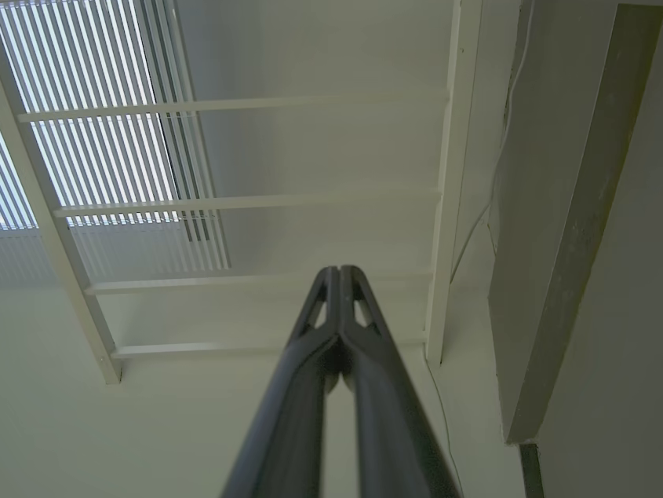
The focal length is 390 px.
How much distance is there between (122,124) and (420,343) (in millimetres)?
894

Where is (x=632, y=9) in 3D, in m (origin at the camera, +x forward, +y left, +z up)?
(0.505, -0.411, 0.328)

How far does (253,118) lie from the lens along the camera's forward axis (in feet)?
3.088

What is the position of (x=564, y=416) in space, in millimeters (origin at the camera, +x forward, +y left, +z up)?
(824, -504, -363)

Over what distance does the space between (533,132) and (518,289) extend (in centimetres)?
33.8

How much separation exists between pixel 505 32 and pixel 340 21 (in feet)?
1.172

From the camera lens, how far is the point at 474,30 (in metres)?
0.636

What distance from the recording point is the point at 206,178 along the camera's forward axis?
93.9cm

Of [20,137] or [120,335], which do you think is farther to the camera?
[120,335]

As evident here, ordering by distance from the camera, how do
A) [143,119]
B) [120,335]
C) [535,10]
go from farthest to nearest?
[120,335] → [143,119] → [535,10]

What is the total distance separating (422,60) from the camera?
35.04 inches

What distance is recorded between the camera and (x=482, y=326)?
3.381 ft

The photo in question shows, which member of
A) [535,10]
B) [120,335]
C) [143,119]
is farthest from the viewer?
[120,335]

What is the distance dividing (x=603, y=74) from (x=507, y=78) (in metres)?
0.335

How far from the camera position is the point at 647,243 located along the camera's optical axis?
577mm

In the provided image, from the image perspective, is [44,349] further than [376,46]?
Yes

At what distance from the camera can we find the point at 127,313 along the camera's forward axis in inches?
41.25

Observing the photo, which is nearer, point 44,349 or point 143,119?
point 143,119

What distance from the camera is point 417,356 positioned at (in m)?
1.001

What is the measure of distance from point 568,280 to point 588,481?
40.9 centimetres

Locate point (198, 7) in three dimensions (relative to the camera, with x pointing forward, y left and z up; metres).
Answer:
(0.827, 0.292, 0.532)

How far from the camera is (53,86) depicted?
81.3cm

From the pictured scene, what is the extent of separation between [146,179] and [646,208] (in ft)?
3.298
